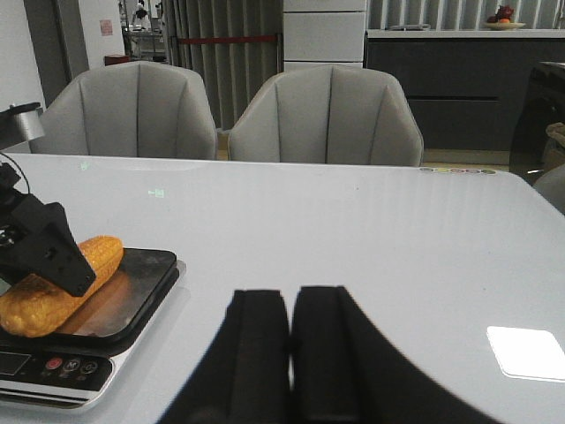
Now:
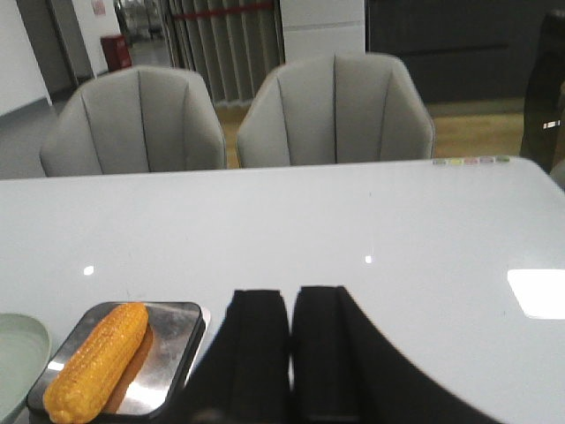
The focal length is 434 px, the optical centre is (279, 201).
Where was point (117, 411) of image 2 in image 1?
[75, 332]
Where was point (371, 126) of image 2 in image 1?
[362, 139]
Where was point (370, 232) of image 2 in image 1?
[355, 217]
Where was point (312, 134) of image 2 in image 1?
[304, 142]
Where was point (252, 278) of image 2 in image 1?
[232, 244]
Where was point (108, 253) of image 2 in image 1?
[85, 214]
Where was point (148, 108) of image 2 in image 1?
[144, 100]
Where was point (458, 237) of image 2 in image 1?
[442, 226]
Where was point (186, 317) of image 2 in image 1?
[160, 262]
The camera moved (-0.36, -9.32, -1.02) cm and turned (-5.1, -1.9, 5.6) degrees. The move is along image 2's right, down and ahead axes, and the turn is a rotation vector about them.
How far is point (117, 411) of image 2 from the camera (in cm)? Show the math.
Match in image 1: (75, 332)
Lens distortion: small
Corrected for the turn = (75, 332) rotated by (5.1, 1.9, -5.6) degrees = (108, 307)
Parallax in y = 307 - 411 = -104 px
Pixels from centre = 307 - 201 = 106 px
Depth = (focal length × move down - pixels from centre × move ahead) / parallax = (434 × (-9.32) - 106 × (-1.02)) / (-104) = (-4044.88 - (-108.12)) / (-104) = -3936.76 / (-104) = 37.9 cm
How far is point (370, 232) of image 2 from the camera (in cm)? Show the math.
Match in image 1: (355, 217)
Lens distortion: small
Corrected for the turn = (355, 217) rotated by (5.1, 1.9, -5.6) degrees = (369, 170)
Parallax in y = 170 - 232 = -62 px
Pixels from centre = 170 - 201 = -31 px
Depth = (focal length × move down - pixels from centre × move ahead) / parallax = (434 × (-9.32) - (-31) × (-1.02)) / (-62) = (-4044.88 - 31.62) / (-62) = -4076.5 / (-62) = 65.8 cm
